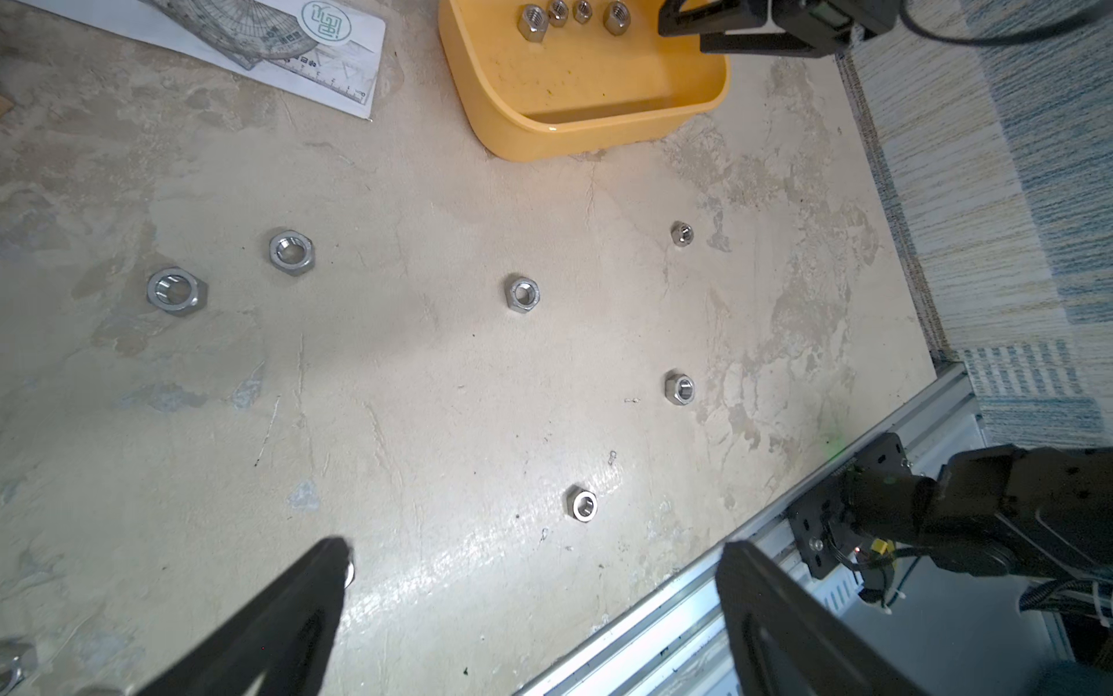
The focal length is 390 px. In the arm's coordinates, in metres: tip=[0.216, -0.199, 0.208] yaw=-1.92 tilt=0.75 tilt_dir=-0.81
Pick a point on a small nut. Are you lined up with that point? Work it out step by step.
Small nut: at (531, 22)
Where the gripper would land, going straight down: (435, 468)
Offset right in the image ≈ 0.059 m
Offset up in the image ≈ 0.338 m
Image right, in the arm's axes = (cos(yaw), sin(yaw)) = (cos(-1.92), sin(-1.92)) = (-0.342, -0.940)
Image up, in the arm's axes = (-sin(yaw), cos(yaw)) = (0.940, -0.342)
Move = offset right * image right + offset up * image up = 0.059 * (-0.342, -0.940) + 0.338 * (0.940, -0.342) = (0.298, -0.171) m
New position = tip + move = (0.216, -0.199) + (0.298, -0.171) = (0.514, -0.370) m
Distance to move = sqrt(0.298^2 + (-0.171)^2) = 0.344 m
Lined up (within 0.02 m)? 0.344 >= 0.02, so no
